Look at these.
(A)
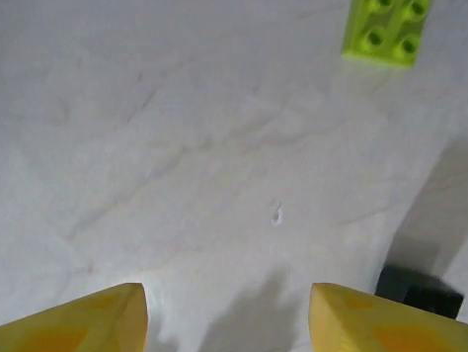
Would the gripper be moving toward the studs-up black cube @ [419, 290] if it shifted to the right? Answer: yes
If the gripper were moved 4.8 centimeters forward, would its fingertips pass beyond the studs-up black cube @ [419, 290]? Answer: no
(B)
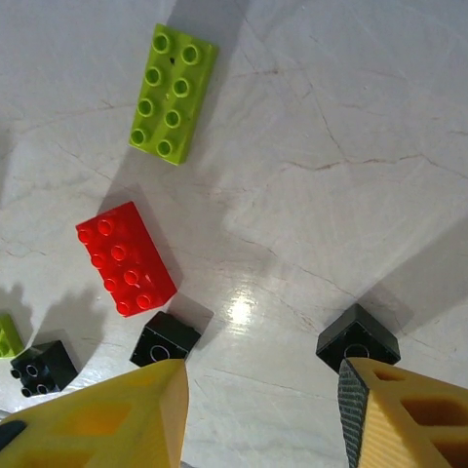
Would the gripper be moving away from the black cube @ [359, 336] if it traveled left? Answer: yes
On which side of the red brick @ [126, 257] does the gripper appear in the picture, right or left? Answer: right
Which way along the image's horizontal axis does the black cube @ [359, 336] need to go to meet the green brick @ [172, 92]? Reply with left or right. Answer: left
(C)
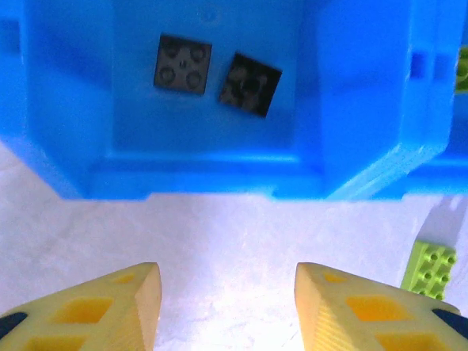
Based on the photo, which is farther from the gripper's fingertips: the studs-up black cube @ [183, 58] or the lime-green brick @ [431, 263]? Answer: lime-green brick
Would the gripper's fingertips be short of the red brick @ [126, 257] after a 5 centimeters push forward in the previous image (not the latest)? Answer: yes
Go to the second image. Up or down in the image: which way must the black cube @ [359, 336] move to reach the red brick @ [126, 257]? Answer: up
